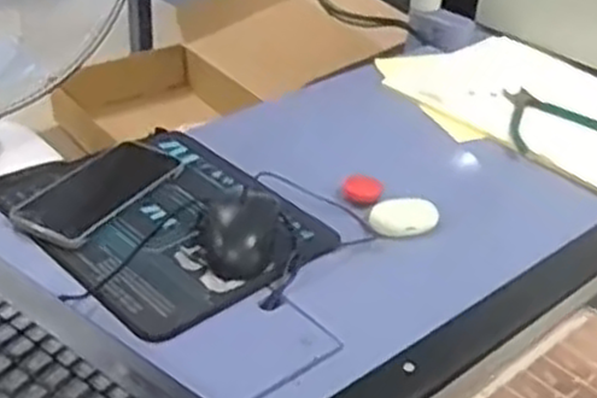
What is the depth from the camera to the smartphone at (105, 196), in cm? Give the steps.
Edges: (31, 237), (155, 149)
True span parallel to the image plane ~ 13.8 cm
Span in the image = sqrt((155 - 31)**2 + (237 - 149)**2) = 152 px
Focal length ~ 840 px
Depth = focal length * true span / span in the image = 840 * 13.8 / 152 = 76.3 cm
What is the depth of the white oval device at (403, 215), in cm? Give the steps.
Edges: (367, 220), (439, 216)
True span parallel to the image plane ~ 6.9 cm
Span in the image = sqrt((439 - 367)**2 + (220 - 216)**2) = 72 px
Depth = focal length * true span / span in the image = 840 * 6.9 / 72 = 80.5 cm
